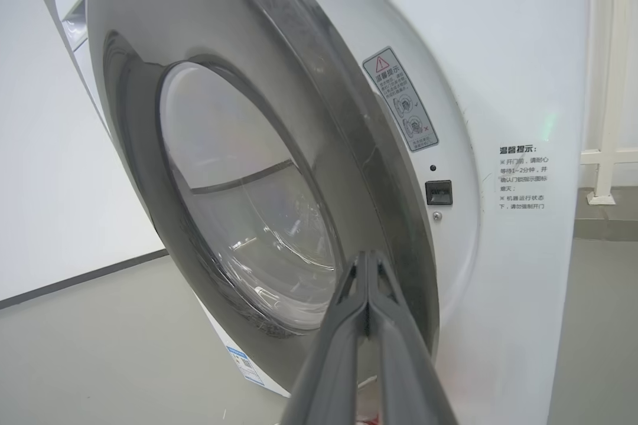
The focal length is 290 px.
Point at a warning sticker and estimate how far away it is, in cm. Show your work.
Position in the image: (383, 66)
Opposite edges: (375, 54), (428, 146)
Size in pixels = sqrt((428 - 375)^2 + (146 - 54)^2) = 106 px
Physical size ≈ 8.7 cm
Distance = focal length * physical size / size in pixels = 290 * 8.7 / 106 = 23.8 cm
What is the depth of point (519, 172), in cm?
20.3
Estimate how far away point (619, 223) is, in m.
0.813
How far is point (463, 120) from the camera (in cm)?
21.1
